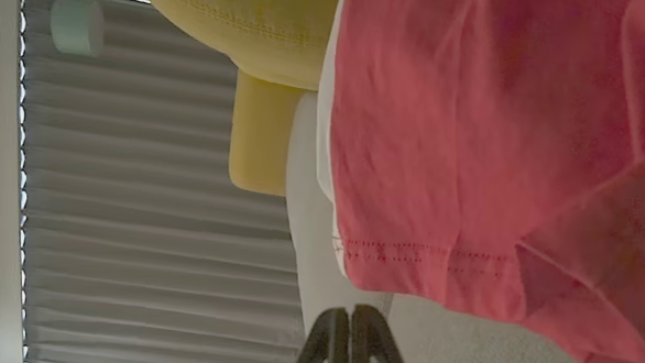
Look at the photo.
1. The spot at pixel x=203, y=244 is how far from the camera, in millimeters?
The depth is 3965 millimeters.
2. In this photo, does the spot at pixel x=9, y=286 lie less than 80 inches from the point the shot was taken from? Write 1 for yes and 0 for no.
0
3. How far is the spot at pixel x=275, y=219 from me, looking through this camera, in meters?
Somewhere near 3.972 meters.
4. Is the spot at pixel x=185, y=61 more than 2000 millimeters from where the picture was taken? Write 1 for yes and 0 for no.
1
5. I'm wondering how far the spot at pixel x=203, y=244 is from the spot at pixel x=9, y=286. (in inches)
Best guess: 52.5 inches.
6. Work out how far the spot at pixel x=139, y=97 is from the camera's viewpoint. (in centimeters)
I'd say 380.4 centimeters.
